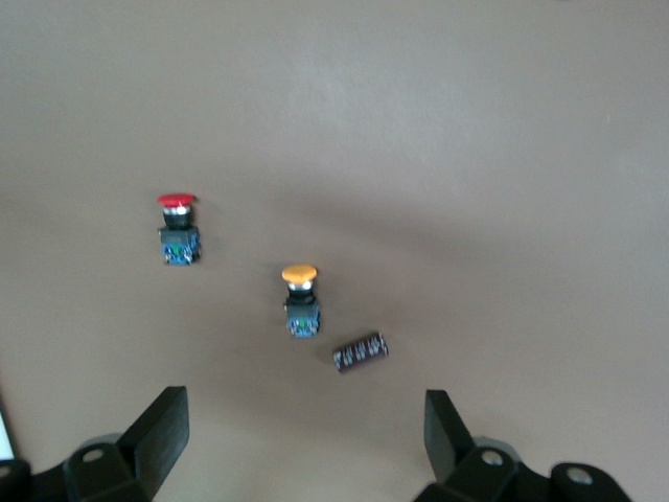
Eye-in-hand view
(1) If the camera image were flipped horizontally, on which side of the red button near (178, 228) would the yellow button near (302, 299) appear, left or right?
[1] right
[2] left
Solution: [2]
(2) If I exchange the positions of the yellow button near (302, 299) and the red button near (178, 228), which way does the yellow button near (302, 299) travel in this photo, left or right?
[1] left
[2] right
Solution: [1]
